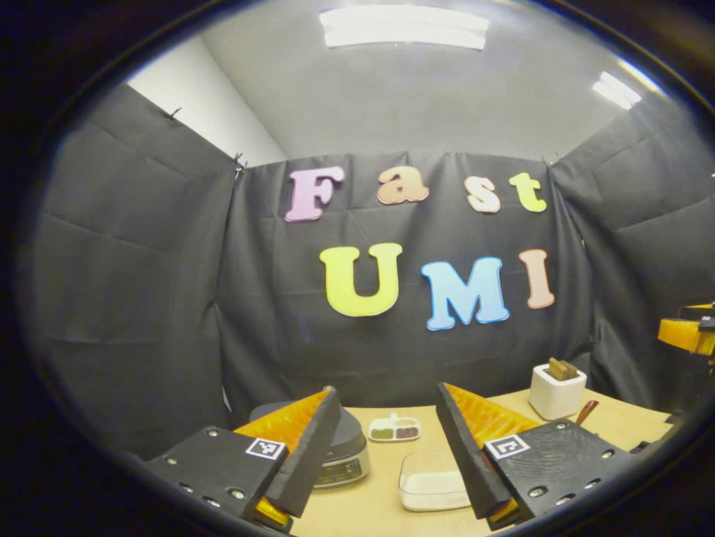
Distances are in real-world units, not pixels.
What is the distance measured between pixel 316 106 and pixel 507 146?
2.521m

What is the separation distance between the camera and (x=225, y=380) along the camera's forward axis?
3.018ft

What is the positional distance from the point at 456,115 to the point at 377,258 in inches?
96.75

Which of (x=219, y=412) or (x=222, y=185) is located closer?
(x=219, y=412)

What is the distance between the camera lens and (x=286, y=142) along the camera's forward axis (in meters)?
2.961

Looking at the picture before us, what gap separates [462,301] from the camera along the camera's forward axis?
92.8 cm

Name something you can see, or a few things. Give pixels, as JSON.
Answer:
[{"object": "rice cooker", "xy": [345, 451]}]

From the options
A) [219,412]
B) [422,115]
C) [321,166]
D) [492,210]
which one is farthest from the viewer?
[422,115]

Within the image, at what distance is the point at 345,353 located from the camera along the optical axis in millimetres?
933

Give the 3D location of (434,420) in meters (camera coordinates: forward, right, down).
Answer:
(0.608, 0.237, 0.573)

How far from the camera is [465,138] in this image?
2390 mm

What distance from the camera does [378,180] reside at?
1168mm

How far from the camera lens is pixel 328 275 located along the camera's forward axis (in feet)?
3.359

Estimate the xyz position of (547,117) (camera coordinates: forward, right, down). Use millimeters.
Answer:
(1529, 2132, -2054)

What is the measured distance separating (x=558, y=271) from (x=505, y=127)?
2.386 meters

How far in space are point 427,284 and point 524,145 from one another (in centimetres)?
292.6

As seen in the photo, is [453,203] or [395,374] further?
[453,203]

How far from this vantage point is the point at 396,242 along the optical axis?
41.06 inches
